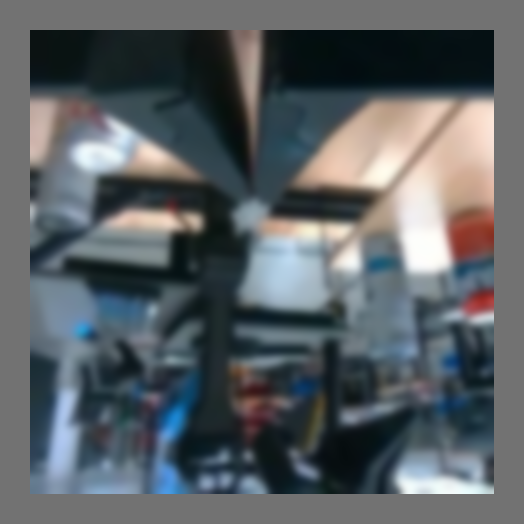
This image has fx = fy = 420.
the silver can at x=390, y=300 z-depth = 0.501 m.
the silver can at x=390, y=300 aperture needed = 0.056 m.
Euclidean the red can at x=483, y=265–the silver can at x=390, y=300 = 0.111 m.
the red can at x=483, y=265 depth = 0.455 m.
